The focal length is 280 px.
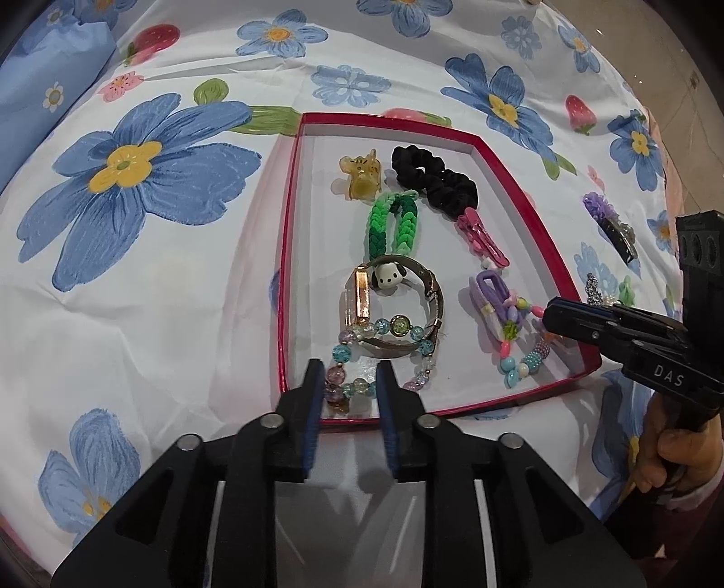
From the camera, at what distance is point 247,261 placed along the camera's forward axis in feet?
0.561

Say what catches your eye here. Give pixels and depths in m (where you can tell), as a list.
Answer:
- pastel bead bracelet (358, 362)
- black scrunchie (435, 181): 0.221 m
- watch (394, 312)
- red-rimmed white tray (531, 215): 0.212 m
- green braided band (392, 222)
- pink hair clip (482, 240): 0.202 m

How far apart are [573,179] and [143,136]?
2.204ft

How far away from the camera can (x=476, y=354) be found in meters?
0.161

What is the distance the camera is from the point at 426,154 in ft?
0.764

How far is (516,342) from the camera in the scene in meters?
0.167

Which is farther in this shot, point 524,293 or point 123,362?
point 524,293

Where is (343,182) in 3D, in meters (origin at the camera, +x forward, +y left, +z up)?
(0.226, 0.005, 0.100)

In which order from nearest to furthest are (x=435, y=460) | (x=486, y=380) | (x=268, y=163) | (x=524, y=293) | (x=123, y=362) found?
(x=435, y=460) → (x=123, y=362) → (x=486, y=380) → (x=524, y=293) → (x=268, y=163)

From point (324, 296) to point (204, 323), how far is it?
2.89 inches

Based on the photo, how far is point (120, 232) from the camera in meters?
0.154

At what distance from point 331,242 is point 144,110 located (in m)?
0.317

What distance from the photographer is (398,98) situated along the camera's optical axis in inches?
12.46

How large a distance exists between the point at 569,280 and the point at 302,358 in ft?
0.682

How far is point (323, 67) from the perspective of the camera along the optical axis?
0.994 ft

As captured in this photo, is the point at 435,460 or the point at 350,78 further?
the point at 350,78

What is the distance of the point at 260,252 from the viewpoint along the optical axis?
17.7 cm

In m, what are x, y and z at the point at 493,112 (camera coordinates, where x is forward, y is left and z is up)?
(0.380, -0.267, 0.341)
